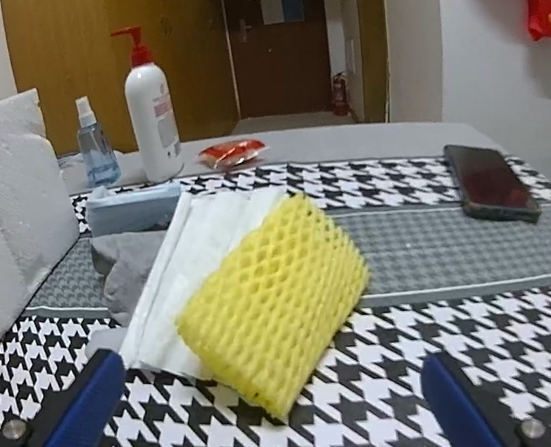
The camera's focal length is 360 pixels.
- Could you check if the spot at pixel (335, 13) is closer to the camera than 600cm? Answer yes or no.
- Yes
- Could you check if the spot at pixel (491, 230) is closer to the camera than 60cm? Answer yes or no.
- Yes
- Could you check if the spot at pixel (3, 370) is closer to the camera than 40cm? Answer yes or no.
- Yes
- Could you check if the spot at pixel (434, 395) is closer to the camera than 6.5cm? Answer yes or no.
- No
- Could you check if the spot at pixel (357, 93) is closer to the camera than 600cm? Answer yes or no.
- Yes
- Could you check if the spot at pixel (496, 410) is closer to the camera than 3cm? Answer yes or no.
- No
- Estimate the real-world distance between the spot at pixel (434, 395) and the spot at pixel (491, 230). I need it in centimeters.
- 21.6cm
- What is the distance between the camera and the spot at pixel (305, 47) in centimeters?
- 350.7cm
